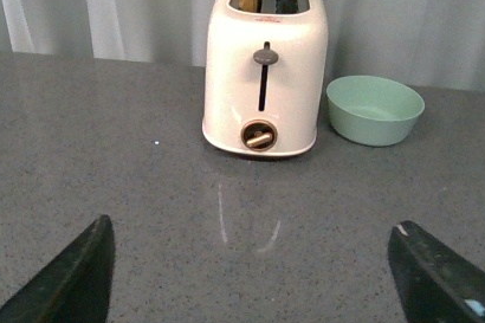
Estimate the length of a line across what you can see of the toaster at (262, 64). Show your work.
Physical size ≈ 12.4 cm
Edges: (205, 60), (323, 70)
Size in the image = √((323 − 205)² + (70 − 60)²) = 118 px
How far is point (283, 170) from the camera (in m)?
0.53
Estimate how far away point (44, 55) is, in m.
0.82
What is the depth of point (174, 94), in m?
0.70
